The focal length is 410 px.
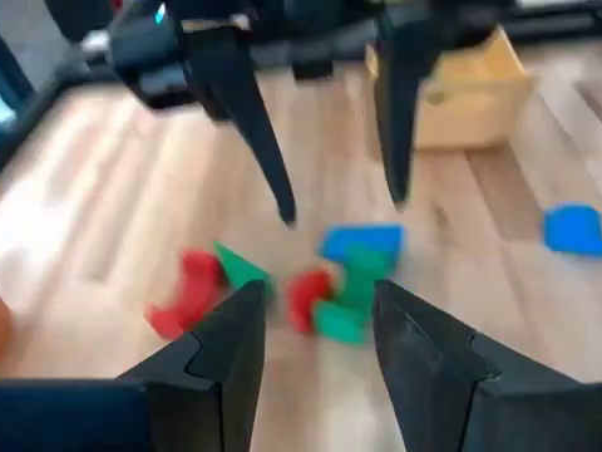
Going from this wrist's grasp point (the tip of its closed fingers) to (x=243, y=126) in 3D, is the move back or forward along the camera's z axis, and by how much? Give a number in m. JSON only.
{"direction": "forward", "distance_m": 0.060}

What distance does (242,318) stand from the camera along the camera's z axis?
3.15 inches

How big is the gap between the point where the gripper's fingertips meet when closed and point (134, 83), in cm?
14.4

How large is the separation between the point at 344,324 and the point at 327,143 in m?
0.217

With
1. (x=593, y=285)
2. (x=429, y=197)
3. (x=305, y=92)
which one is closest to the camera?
(x=593, y=285)

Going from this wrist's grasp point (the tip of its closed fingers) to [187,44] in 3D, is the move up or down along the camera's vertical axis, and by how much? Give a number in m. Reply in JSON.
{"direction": "up", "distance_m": 0.095}

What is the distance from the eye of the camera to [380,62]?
7.10 inches

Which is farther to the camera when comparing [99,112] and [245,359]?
[99,112]

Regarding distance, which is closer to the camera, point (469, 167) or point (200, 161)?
point (469, 167)

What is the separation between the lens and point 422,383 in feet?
0.254

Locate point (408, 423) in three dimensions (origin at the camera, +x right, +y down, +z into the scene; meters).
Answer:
(0.022, 0.041, 0.084)

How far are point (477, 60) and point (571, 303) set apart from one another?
315 millimetres

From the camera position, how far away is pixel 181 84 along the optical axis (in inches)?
7.60

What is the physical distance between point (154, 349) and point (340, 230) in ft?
0.541

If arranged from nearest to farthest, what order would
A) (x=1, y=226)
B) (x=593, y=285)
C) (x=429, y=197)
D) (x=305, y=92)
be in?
(x=593, y=285) < (x=429, y=197) < (x=1, y=226) < (x=305, y=92)

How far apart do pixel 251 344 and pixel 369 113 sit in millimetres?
399

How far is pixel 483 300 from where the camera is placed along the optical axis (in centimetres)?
28.1

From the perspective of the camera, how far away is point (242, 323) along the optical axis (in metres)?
0.078

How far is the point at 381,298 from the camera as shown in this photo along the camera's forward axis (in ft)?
0.320

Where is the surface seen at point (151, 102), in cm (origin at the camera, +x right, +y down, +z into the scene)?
(-7.7, -6.3, 20.5)

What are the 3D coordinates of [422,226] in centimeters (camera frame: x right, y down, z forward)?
(9.7, 0.0, 33.1)

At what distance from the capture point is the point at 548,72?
0.460m

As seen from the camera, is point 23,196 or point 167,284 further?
point 23,196

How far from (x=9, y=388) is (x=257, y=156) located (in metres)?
0.143

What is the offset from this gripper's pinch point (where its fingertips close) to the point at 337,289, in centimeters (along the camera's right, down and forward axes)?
(2.0, 2.5, 18.1)

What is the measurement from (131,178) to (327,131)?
21.1cm

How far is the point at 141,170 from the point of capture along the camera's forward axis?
1.389 feet
